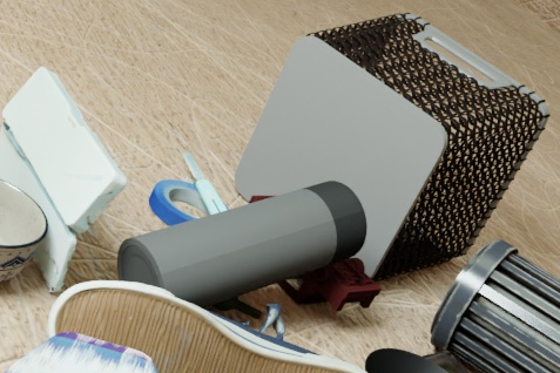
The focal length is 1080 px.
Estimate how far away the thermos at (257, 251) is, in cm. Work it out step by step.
Edge pixels: (119, 278), (362, 207)
Actual span parallel to the image plane: about 24.4 cm
Apparent span = sqrt((362 - 119)^2 + (278 - 207)^2) = 253 px
Distance from the camera = focal length * actual span / apparent span = 1080 * 24.4 / 253 = 104.2 cm
